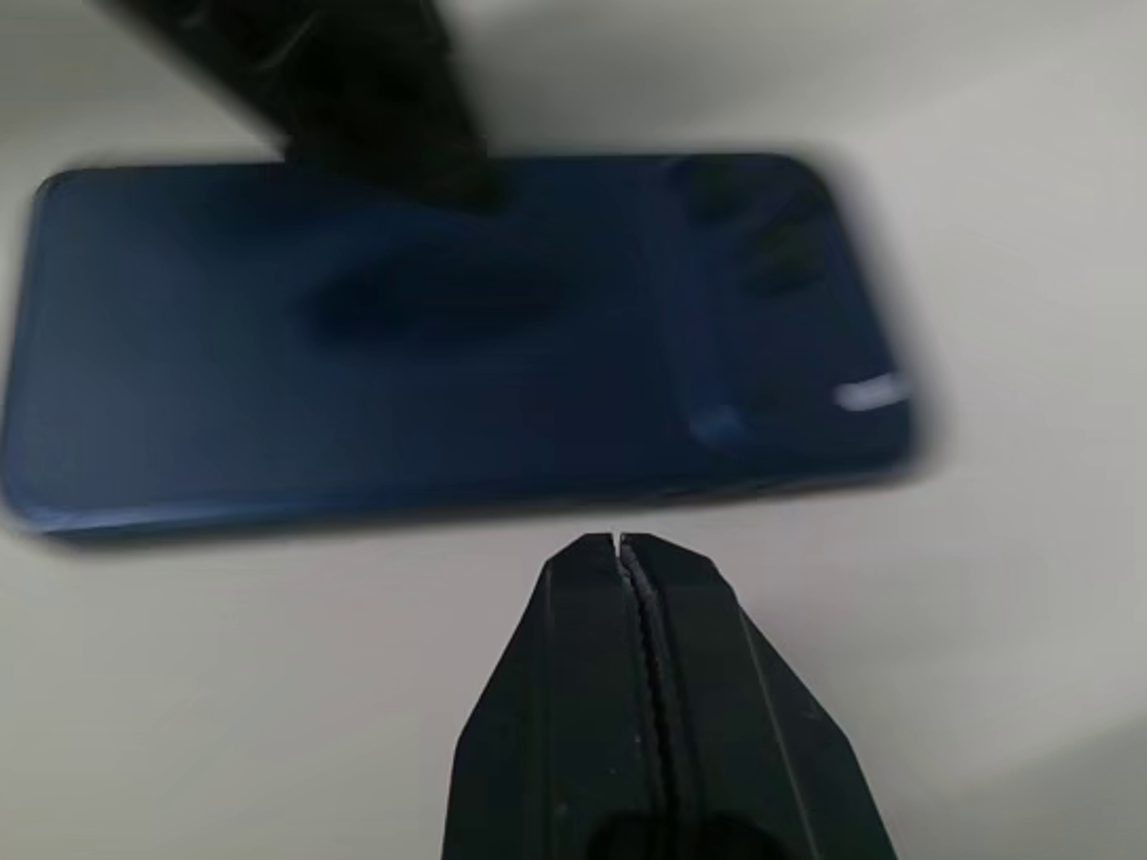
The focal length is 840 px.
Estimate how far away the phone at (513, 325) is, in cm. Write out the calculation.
True size ≈ 15.0 cm
Edge pixels: (10, 357), (871, 303)
Apparent size = √((871 - 10)² + (357 - 303)²) = 863 px
Distance = focal length × true size / apparent size = 840 × 15.0 / 863 = 14.6 cm
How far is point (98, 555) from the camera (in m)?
0.131
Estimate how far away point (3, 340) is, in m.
0.145
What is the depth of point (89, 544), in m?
0.129
